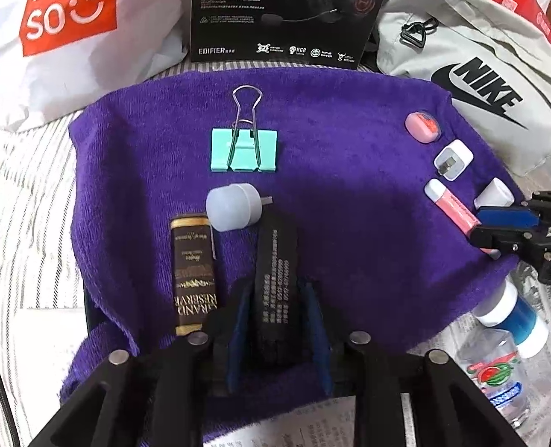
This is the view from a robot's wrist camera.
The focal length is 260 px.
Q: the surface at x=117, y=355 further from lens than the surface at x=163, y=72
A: no
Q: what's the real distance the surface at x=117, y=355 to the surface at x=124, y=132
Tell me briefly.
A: Around 0.141 m, point to point.
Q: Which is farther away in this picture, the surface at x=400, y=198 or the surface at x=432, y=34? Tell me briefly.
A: That's the surface at x=432, y=34.
